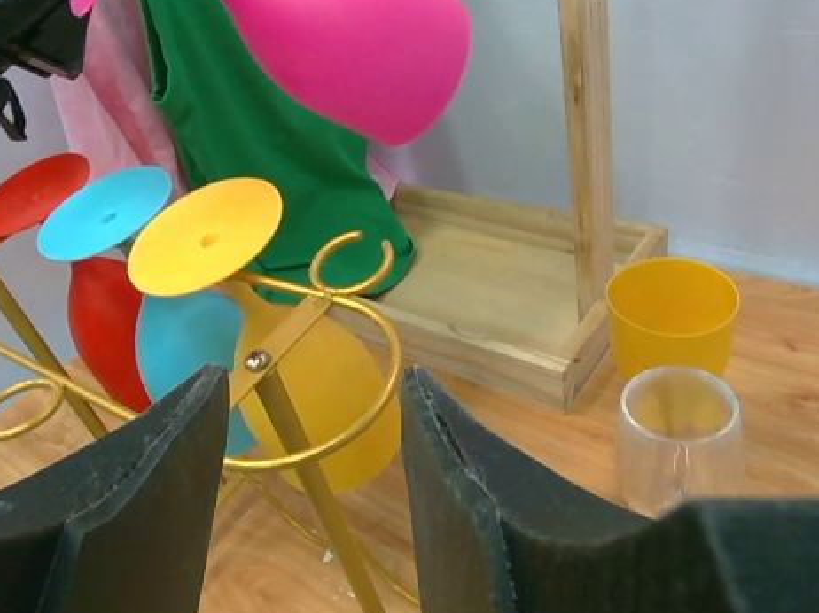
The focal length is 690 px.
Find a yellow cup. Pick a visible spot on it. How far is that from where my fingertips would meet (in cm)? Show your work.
Where the fingertips would meet: at (312, 385), depth ≈ 14.9 cm
Yellow cup: at (672, 307), depth ≈ 50.0 cm
Ahead = object depth - fingertip depth = 50.0 - 14.9 = 35.1 cm
Right of the fingertips ≈ 24.7 cm
Down from the fingertips ≈ -1.0 cm
Straight-line distance = sqrt(ahead^2 + right^2 + down^2) = sqrt(35.1^2 + 24.7^2 + (-1.0)^2) = 42.9 cm
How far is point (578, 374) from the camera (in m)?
0.602
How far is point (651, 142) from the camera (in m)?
0.713
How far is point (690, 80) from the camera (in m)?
0.651
